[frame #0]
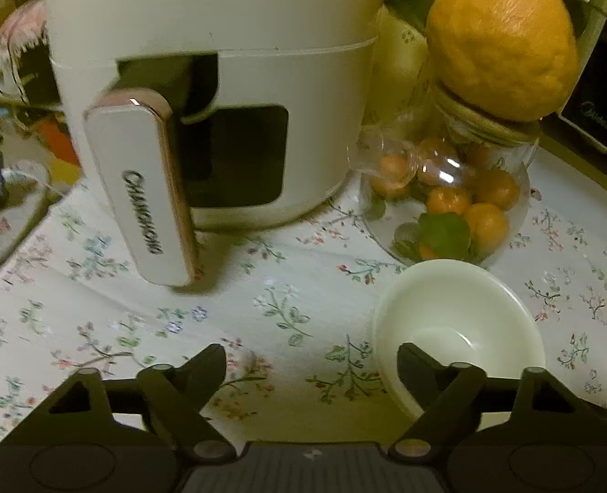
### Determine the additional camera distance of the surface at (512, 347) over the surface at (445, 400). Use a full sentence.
The surface at (512, 347) is farther from the camera than the surface at (445, 400) by 11.4 centimeters.

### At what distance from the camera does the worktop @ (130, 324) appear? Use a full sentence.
The z-distance from the camera to the worktop @ (130, 324) is 20.2 centimeters.

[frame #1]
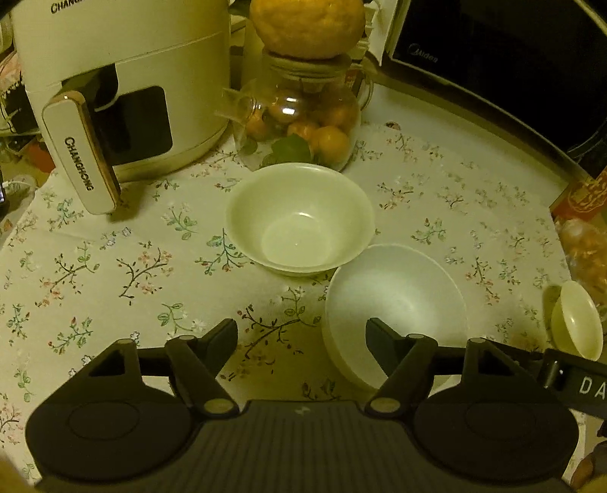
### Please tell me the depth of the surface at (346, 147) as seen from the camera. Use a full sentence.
From the viewpoint of this photo, the surface at (346, 147) is 28.7 centimeters away.

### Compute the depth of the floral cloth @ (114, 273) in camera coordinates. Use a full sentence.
The scene depth at the floral cloth @ (114, 273) is 21.0 centimeters.

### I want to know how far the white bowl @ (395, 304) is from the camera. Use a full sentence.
The z-distance from the camera to the white bowl @ (395, 304) is 22.5 centimeters.

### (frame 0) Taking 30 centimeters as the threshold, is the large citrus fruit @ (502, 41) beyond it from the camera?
no

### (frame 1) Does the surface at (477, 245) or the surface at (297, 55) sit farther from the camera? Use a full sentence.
Between the surface at (477, 245) and the surface at (297, 55), the greater distance from the camera belongs to the surface at (477, 245).

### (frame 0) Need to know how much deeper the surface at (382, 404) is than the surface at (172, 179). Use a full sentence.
The front-to-back separation from the surface at (172, 179) back to the surface at (382, 404) is 5.2 centimeters.

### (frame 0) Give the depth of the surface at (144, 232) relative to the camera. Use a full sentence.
Measured from the camera, the surface at (144, 232) is 16.0 centimeters away.

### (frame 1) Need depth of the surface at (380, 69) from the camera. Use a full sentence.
The surface at (380, 69) lies at roughly 35.9 centimeters from the camera.

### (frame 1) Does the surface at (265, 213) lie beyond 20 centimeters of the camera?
yes

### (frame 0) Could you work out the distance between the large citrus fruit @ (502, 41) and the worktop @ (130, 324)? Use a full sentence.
The large citrus fruit @ (502, 41) and the worktop @ (130, 324) are 27.6 centimeters apart.

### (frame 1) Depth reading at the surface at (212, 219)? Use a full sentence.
The distance from the camera to the surface at (212, 219) comes out to 25.2 centimeters.

